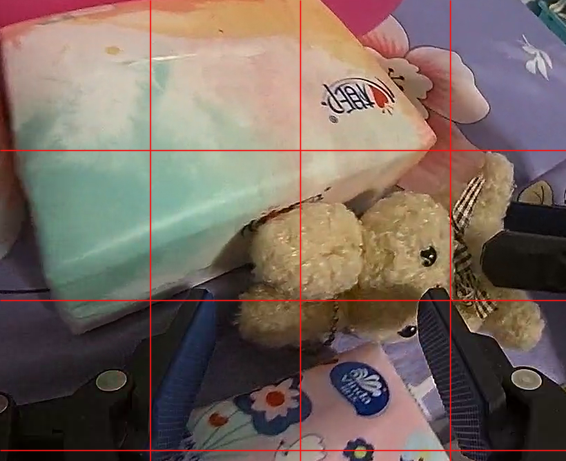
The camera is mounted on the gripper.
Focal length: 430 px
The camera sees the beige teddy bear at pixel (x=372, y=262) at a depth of 122 mm.
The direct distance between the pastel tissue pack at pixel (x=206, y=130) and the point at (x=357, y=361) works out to 75 mm.
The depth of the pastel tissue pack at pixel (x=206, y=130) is 100 mm.
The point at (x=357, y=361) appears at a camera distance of 116 mm.
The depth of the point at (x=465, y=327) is 93 mm.
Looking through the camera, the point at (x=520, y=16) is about 363 mm away.
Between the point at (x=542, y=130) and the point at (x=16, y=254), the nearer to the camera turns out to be the point at (x=16, y=254).
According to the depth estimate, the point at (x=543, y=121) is 269 mm from the camera.
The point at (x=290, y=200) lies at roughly 108 mm from the camera.
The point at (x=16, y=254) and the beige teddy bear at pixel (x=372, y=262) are 115 mm apart.
